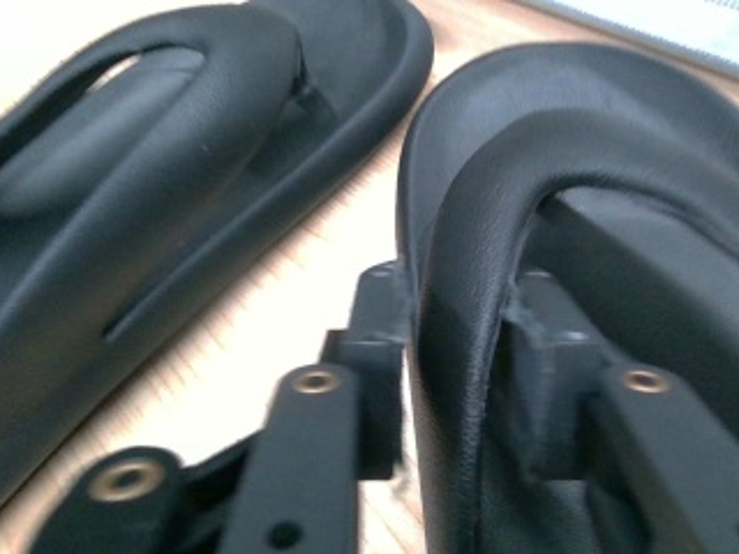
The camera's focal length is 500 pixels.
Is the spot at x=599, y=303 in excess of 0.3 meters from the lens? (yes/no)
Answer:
no
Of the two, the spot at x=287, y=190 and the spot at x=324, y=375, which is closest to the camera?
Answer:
spot at x=324, y=375
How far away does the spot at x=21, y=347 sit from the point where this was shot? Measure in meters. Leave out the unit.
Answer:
0.136
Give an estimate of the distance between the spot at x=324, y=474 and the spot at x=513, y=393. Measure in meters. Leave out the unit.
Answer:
0.041
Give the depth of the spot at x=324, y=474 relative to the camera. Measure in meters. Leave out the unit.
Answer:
0.054
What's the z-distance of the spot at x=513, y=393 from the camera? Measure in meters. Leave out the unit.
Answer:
0.083
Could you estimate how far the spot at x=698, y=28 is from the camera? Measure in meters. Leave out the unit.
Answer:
0.169
